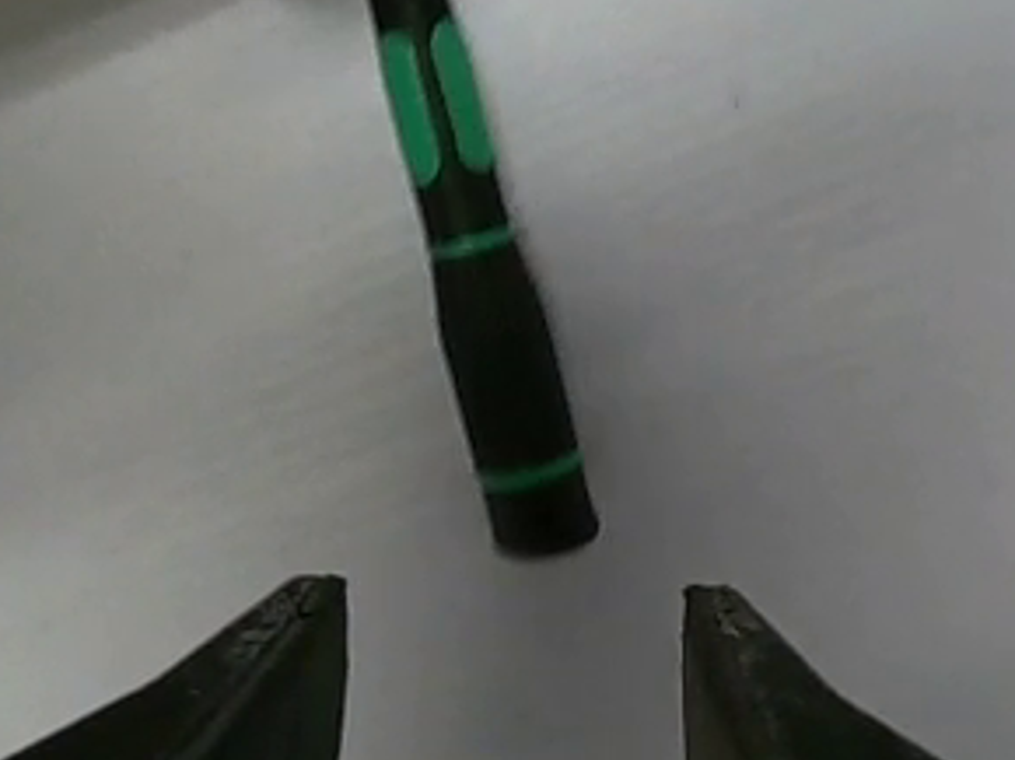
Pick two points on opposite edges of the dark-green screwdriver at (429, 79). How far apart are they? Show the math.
Actual size: about 1.3 cm
Edges: (387, 91), (472, 68)
Size in the image = sqrt((472 - 387)^2 + (91 - 68)^2) = 88 px
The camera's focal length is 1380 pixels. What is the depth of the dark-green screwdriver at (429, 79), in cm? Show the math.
Depth = focal length * actual size / size in the image = 1380 * 1.3 / 88 = 20.4 cm
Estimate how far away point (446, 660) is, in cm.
23.0
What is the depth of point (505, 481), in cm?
20.8
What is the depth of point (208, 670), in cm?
11.4
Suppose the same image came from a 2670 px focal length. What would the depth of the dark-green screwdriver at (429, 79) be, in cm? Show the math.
Depth = focal length * actual size / size in the image = 2670 * 1.3 / 88 = 39.4 cm
